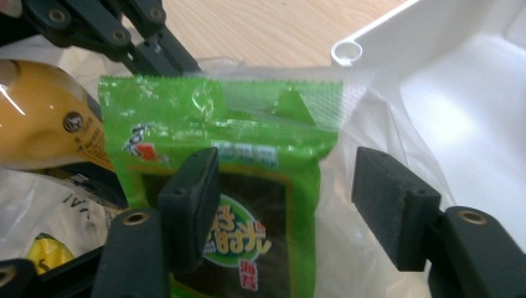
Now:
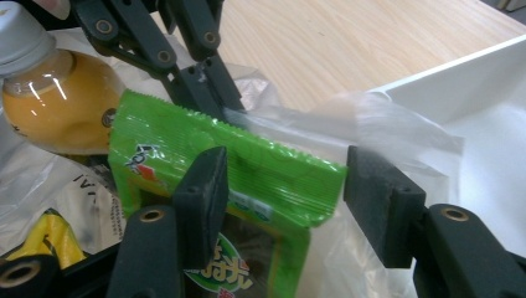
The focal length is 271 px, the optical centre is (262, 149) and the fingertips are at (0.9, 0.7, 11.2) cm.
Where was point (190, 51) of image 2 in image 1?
[140, 31]
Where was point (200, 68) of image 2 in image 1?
[154, 40]
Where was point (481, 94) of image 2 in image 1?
[454, 27]
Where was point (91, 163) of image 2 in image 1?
[67, 174]
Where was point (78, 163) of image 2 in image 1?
[55, 178]
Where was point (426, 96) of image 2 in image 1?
[397, 38]
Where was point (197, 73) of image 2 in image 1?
[153, 45]
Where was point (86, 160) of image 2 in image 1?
[61, 172]
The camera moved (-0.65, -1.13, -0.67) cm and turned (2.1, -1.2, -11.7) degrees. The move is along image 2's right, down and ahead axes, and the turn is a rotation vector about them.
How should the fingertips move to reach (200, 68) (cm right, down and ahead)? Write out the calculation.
In image 1: (154, 40)
Lens distortion: small
Corrected for the turn = (154, 40) rotated by (-2.1, 1.2, 11.7) degrees = (185, 34)
Shift in y = 34 - 68 = -34 px
Pixels from centre = 34 - 149 = -115 px
Depth = (focal length × move down - pixels from centre × move ahead) / shift = (271 × (-1.13) - (-115) × (-0.67)) / (-34) = (-306.23 - 77.05) / (-34) = -383.28 / (-34) = 11.3 cm
Right of the camera = (x - centre x) × depth / focal length = (200 - 262) × 11.3 / 271 = -2.6 cm
Down from the camera = (y - centre y) × depth / focal length = (68 - 149) × 11.3 / 271 = -3.4 cm
From the fingertips = (right, down, depth) - fingertips = (-2.6, -3.4, 11.3) - (0.9, 0.7, 11.2) = (-3.5, -4.1, 0.1) cm
Between the fingers? no
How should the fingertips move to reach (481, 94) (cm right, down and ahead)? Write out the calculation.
In image 1: (454, 27)
Lens distortion: small, but the point shifts too little to triangulate reliably
Depth by eye ≈ 22.5 cm
Right of the camera ≈ 18.4 cm
Down from the camera ≈ -4.6 cm
From the fingertips = (right, down, depth) - fingertips = (18.4, -4.6, 22.5) - (0.9, 0.7, 11.2) = (17.5, -5.3, 11.3) cm
Between the fingers? no
